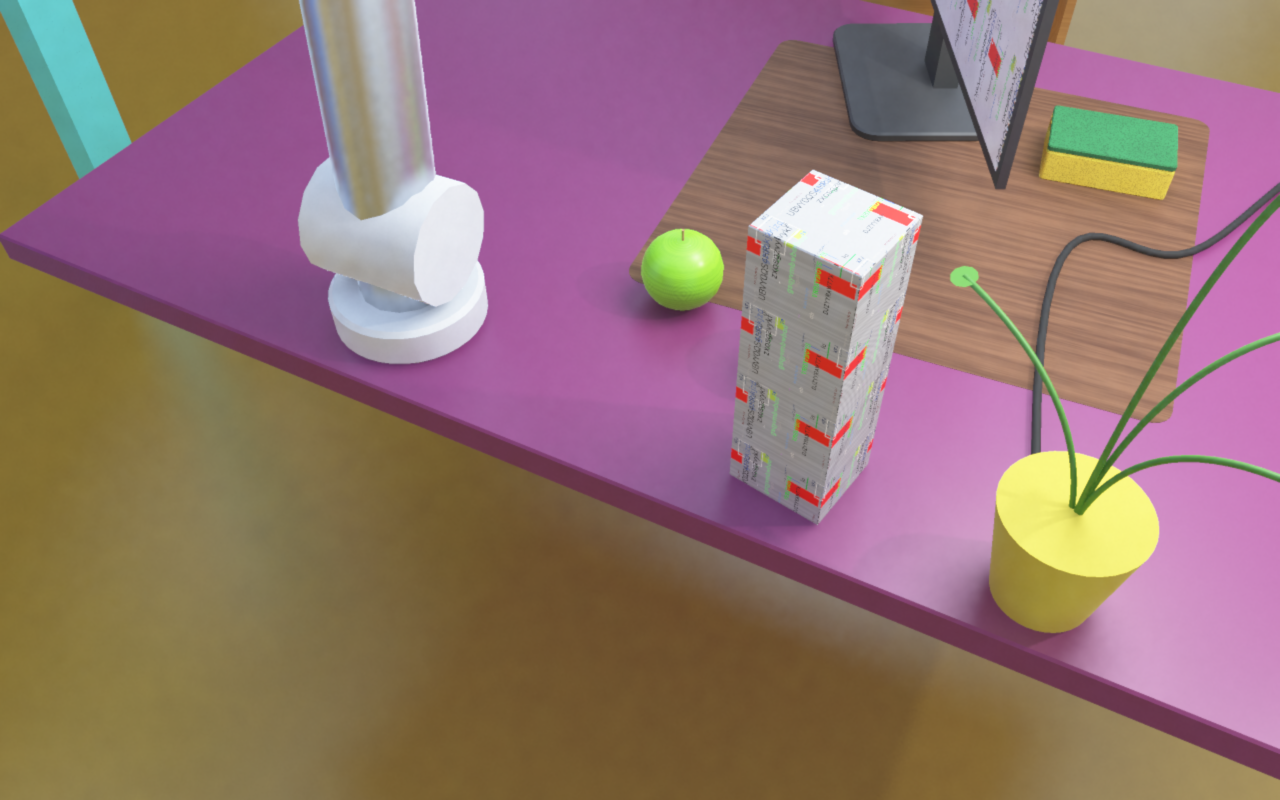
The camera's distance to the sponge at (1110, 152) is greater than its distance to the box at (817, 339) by 347 mm.
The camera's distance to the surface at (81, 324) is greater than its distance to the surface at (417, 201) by 1066 mm.
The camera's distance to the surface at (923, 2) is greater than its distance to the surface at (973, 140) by 1261 mm.
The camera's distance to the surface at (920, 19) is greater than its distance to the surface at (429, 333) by 389 mm.
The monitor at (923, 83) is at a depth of 1121 mm.
